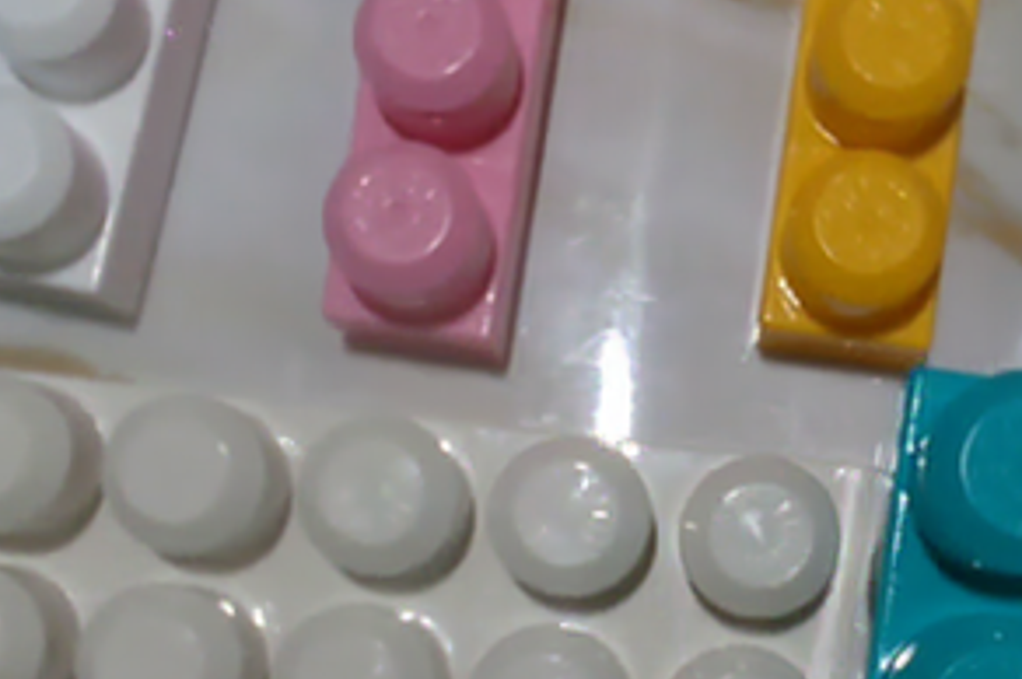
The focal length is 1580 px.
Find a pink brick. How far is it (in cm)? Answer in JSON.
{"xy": [428, 208], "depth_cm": 26.4}
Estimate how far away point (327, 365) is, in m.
0.299
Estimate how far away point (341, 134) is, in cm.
30.3
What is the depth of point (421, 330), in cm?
28.4
